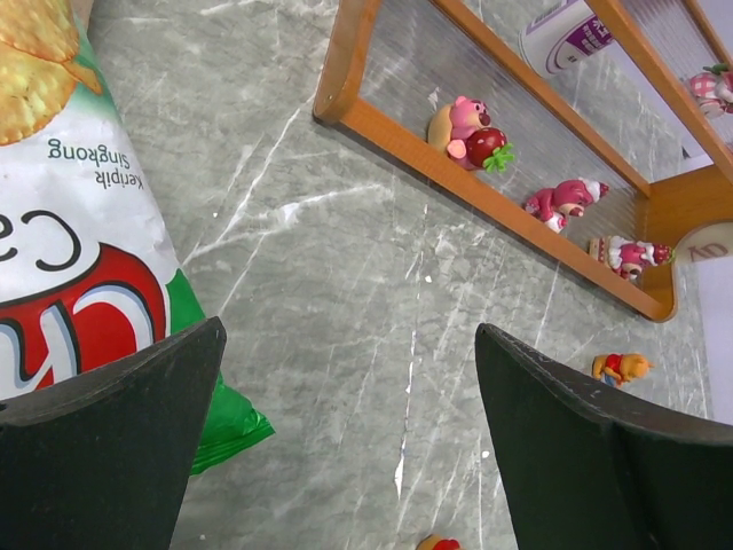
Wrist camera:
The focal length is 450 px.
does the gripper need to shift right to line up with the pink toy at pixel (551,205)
yes
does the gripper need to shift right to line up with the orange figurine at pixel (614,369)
yes
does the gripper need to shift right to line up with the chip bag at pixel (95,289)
no
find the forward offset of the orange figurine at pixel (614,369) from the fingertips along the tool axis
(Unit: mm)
135
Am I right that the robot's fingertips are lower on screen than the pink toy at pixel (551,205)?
yes
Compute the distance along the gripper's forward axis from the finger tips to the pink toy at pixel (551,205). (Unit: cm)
24.1
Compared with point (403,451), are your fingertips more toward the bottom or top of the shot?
top
